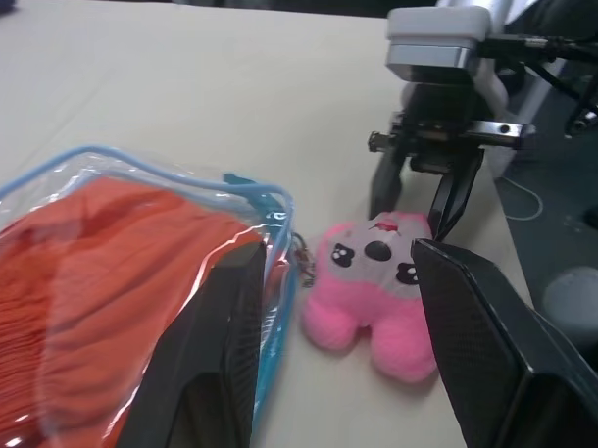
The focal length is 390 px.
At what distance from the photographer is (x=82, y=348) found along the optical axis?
173 millimetres

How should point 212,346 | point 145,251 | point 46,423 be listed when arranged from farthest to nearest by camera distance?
point 145,251 → point 46,423 → point 212,346

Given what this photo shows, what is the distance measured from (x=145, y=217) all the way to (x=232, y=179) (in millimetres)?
68

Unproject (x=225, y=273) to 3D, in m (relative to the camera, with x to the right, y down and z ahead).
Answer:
(-0.014, 0.010, 0.077)

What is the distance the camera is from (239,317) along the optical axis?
0.070 meters

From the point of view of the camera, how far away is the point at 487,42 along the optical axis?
0.190m

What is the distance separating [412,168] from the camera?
0.254m

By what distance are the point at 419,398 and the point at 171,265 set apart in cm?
14.2

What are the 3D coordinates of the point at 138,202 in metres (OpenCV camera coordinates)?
(-0.104, -0.014, 0.251)

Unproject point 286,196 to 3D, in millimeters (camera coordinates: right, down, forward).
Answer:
(-8, -18, 261)

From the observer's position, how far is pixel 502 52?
7.62 inches

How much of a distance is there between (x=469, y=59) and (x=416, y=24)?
3.4 centimetres

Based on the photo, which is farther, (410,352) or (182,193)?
(182,193)

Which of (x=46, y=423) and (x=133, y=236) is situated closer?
(x=46, y=423)

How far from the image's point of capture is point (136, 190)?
26.0cm

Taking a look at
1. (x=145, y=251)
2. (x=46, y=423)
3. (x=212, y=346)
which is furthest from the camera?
(x=145, y=251)

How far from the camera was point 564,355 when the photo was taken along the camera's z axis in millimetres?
58

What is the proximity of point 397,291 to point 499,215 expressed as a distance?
10.7 centimetres

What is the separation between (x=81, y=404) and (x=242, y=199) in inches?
6.03

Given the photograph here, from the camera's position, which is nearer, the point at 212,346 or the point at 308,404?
the point at 212,346

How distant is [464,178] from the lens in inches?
9.17

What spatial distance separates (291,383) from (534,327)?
14.8cm

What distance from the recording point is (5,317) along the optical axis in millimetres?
185
